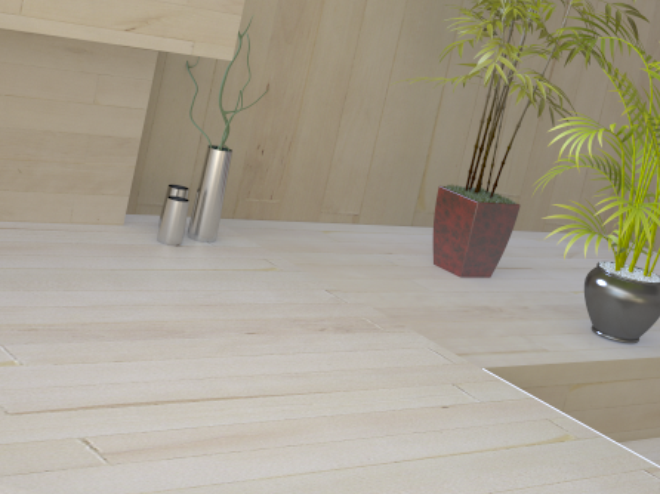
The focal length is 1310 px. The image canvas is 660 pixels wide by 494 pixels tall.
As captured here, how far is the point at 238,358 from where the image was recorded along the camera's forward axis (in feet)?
10.2

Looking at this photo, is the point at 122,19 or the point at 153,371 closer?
the point at 153,371

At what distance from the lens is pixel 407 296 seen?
3.96 m

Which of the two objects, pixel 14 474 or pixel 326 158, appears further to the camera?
pixel 326 158

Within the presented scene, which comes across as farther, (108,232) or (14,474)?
(108,232)

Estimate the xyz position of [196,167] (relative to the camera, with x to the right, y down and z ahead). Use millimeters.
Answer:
(-433, -261, 4338)

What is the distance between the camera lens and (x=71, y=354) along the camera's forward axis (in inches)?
115

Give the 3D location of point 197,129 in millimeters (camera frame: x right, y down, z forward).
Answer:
(-425, -383, 4294)

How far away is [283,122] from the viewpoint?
4.48 metres

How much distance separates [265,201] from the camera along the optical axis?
454cm

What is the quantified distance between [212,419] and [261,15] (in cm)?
192

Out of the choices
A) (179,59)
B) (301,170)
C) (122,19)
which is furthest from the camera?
(301,170)

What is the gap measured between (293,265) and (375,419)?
47.7 inches

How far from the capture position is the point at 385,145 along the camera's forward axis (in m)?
4.78

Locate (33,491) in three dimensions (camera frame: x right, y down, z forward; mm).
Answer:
(-481, 398, 2263)

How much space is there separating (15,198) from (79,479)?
5.51ft

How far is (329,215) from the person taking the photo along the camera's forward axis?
15.5 ft

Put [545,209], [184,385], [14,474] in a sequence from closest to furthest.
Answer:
[14,474] < [184,385] < [545,209]

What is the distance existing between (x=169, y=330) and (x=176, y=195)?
3.20ft

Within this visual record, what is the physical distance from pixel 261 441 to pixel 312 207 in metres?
2.09

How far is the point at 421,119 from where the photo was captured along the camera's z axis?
484 cm

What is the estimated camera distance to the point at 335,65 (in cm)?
453

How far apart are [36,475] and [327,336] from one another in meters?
1.20
